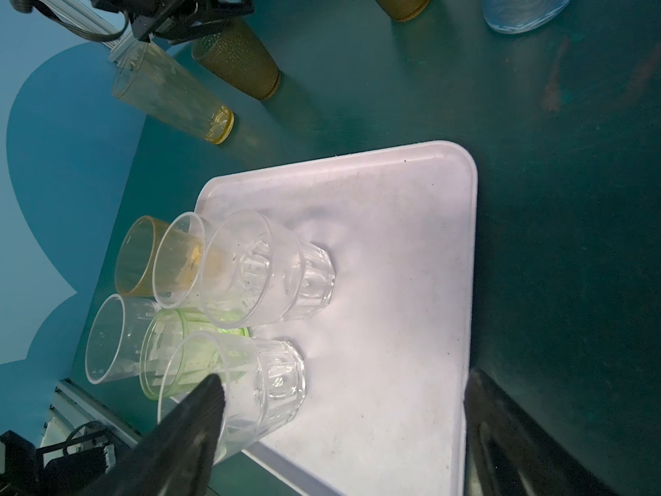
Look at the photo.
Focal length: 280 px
(1) i need the depth for the point at column 150, row 95
Solution: Maybe 35.2 cm.
(2) Can you tell how far the point at column 318, row 66 is from the camera?
Solution: Close to 35.4 cm.
(3) Where along the depth axis is the point at column 126, row 261, counting from the camera?
Solution: I'd estimate 33.8 cm.
(4) Give me the range from the camera to the point at column 82, row 149.
Solution: It's 61.8 cm away.
